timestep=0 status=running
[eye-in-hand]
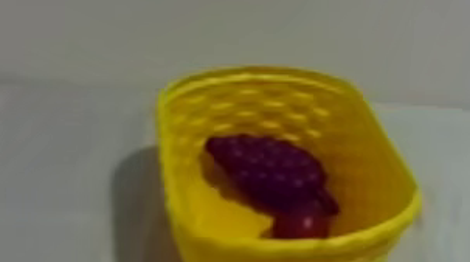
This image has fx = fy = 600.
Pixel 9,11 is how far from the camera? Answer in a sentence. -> From where the picture was taken, pixel 9,11 is about 0.719 metres away.
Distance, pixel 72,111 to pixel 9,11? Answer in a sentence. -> The vector from pixel 72,111 to pixel 9,11 has a length of 0.157 metres.
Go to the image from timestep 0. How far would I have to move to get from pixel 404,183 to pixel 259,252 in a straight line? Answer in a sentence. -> A string stretched from pixel 404,183 to pixel 259,252 would measure 0.136 metres.
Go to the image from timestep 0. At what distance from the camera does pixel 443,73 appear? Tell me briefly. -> Pixel 443,73 lies at roughly 0.717 metres from the camera.
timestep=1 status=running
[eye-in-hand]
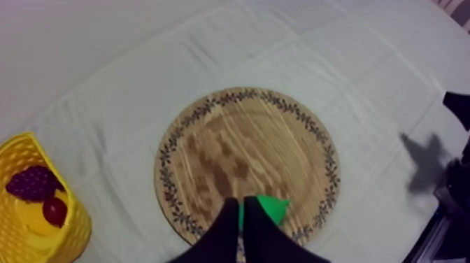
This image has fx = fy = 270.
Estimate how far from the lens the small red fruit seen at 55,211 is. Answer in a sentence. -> In this image, the depth of the small red fruit seen at 55,211 is roughly 0.392 metres.
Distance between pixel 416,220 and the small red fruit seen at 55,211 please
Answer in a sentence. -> The distance from pixel 416,220 to the small red fruit seen at 55,211 is 0.684 metres.
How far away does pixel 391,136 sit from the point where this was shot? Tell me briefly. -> The scene depth at pixel 391,136 is 0.505 metres.
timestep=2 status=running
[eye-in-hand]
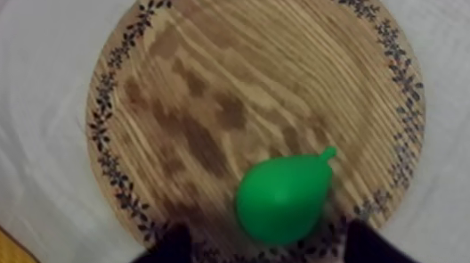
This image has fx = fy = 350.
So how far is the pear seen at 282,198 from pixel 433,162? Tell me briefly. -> The pear seen at 282,198 and pixel 433,162 are 0.150 metres apart.
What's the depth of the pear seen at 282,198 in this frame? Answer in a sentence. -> The pear seen at 282,198 is at a depth of 0.255 metres.
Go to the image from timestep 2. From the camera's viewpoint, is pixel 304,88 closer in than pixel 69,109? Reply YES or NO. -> YES
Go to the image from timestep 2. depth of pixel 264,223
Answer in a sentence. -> Seen from the camera, pixel 264,223 lies at a depth of 0.257 metres.
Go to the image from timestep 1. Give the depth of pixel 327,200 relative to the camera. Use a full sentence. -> The distance from the camera to pixel 327,200 comes out to 0.443 metres.
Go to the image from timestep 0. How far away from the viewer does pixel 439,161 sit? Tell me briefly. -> The distance between the lens and pixel 439,161 is 0.633 metres.
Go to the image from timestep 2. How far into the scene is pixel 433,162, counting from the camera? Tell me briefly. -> The scene depth at pixel 433,162 is 0.279 metres.
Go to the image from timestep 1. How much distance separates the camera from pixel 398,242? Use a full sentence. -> The distance from the camera to pixel 398,242 comes out to 0.409 metres.
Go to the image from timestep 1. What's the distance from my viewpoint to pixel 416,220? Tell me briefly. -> The camera is separated from pixel 416,220 by 0.426 metres.
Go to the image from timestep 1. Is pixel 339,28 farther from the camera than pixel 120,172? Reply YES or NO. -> YES
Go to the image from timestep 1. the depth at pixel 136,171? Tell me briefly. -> The camera is separated from pixel 136,171 by 0.477 metres.
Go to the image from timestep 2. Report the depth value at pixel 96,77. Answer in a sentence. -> Seen from the camera, pixel 96,77 lies at a depth of 0.351 metres.
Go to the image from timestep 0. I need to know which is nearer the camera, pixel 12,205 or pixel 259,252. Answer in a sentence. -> Of pixel 12,205 and pixel 259,252, the lower depth value goes to pixel 259,252.
